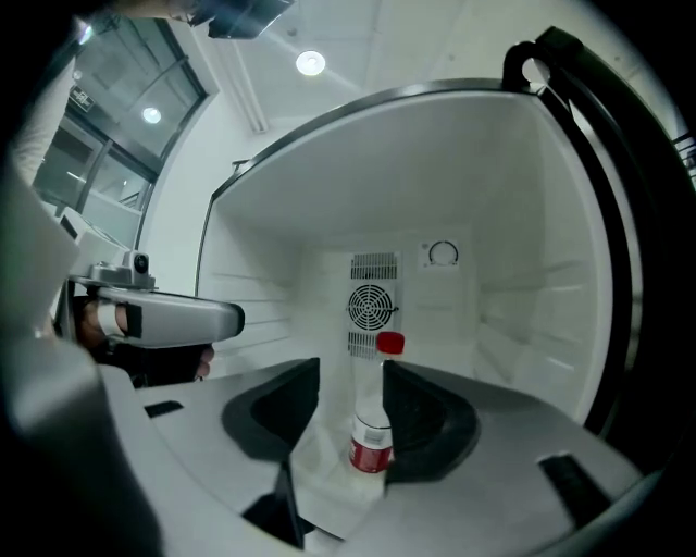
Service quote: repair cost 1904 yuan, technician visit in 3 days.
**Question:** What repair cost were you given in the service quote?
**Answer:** The repair cost is 1904 yuan.

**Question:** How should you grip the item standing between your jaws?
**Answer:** Gently around its sides, keeping it upright

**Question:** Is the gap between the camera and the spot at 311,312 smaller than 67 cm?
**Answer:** yes

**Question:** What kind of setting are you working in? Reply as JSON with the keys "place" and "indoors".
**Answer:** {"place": "in front of an open mini fridge", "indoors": true}

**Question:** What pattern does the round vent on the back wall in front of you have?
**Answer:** Concentric rings with spokes

